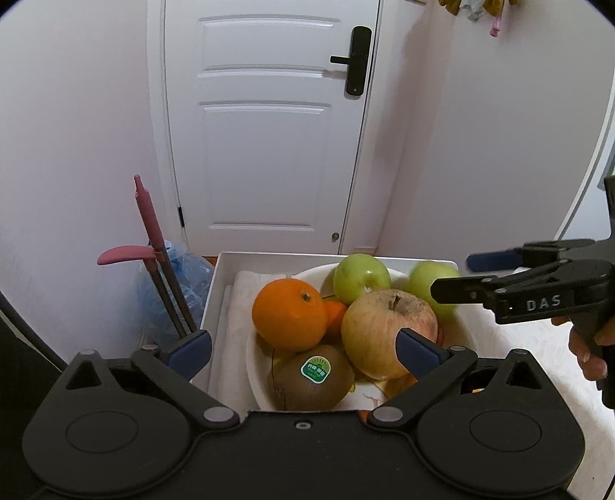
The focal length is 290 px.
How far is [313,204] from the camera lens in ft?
4.096

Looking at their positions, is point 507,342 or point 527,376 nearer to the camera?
point 527,376

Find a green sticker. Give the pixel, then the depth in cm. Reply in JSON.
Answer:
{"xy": [314, 383], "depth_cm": 18.4}

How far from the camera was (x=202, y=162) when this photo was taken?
107.3 cm

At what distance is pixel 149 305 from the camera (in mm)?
780

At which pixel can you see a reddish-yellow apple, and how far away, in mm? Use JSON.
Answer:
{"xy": [380, 331], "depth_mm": 182}

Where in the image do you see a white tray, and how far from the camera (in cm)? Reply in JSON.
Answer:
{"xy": [215, 284], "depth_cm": 25.2}

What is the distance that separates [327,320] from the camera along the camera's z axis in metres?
0.217

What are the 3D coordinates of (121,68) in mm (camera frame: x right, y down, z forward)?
(-570, -618, 597)

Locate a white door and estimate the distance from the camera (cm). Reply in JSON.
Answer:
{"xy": [269, 126], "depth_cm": 99.5}

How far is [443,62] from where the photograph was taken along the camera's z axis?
675 mm

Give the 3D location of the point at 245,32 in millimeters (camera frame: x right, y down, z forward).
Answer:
(-204, -810, 733)

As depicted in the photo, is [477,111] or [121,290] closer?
[477,111]

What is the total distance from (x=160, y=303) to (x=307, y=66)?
3.029ft

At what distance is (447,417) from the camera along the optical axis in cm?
5.5

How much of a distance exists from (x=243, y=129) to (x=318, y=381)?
1037 mm

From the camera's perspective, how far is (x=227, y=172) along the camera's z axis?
111.5 cm

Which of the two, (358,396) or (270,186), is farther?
(270,186)

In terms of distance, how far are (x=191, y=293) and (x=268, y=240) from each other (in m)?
0.668

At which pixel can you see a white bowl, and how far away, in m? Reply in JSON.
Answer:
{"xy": [258, 356], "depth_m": 0.205}

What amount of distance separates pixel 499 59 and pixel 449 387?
2.523 feet

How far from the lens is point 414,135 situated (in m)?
0.962
